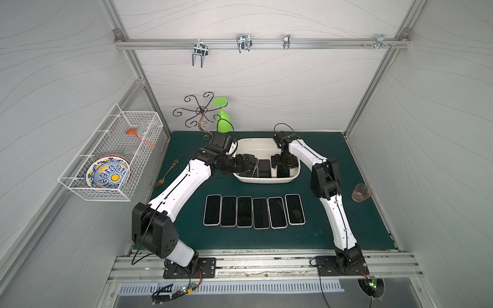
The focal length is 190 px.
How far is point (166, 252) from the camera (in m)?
0.452
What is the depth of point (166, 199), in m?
0.458
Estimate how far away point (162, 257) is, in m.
0.442
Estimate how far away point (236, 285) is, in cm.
72.0
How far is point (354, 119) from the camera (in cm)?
116.2
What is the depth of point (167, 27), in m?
0.797
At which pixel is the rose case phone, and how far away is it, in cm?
(229, 204), 92.0 cm
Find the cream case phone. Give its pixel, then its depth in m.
(276, 208), 0.904 m
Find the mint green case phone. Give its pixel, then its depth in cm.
(244, 212), 89.0 cm
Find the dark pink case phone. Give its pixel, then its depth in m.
(294, 203), 0.934 m
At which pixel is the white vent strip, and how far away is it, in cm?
(287, 287), 71.1 cm
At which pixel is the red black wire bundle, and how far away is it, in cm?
(160, 295), 69.5 cm
